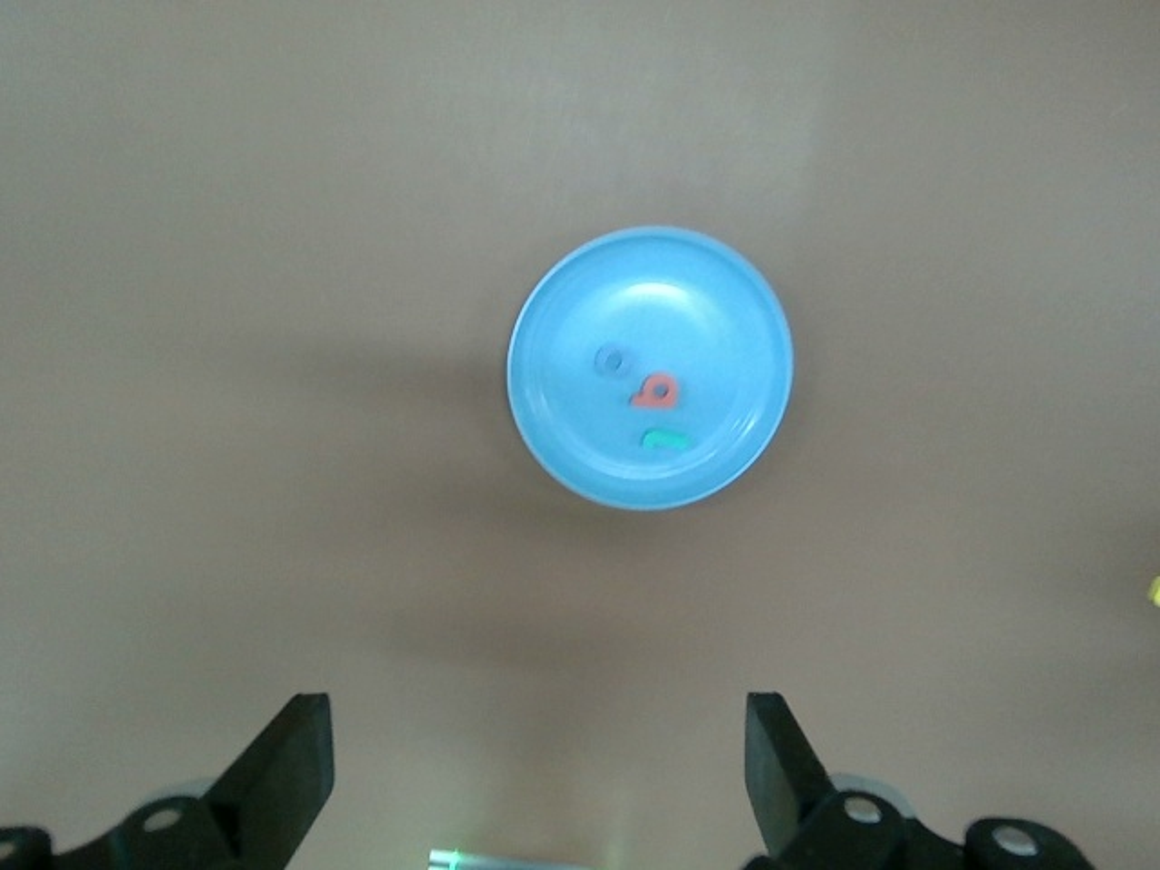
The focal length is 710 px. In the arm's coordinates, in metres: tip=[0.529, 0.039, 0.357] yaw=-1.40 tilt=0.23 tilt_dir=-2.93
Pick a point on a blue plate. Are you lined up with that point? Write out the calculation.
Blue plate: at (649, 354)
Going straight down, the gripper lands at: (565, 372)
Offset right in the picture ≈ 0.060 m
Offset up in the picture ≈ 0.011 m
Picture right, in the arm's axes = (cos(yaw), sin(yaw)) = (cos(-1.40), sin(-1.40)) = (0.170, -0.985)
Picture up, in the arm's axes = (-sin(yaw), cos(yaw)) = (0.985, 0.170)
Move = offset right × picture right + offset up × picture up = 0.060 × (0.170, -0.985) + 0.011 × (0.985, 0.170) = (0.021, -0.057) m
Goal = tip + move = (0.529, 0.039) + (0.021, -0.057) = (0.550, -0.018) m
Distance to move = √(0.021² + (-0.057)²) = 0.061 m
Lined up (within 0.02 m)? 0.061 ≥ 0.02, so no
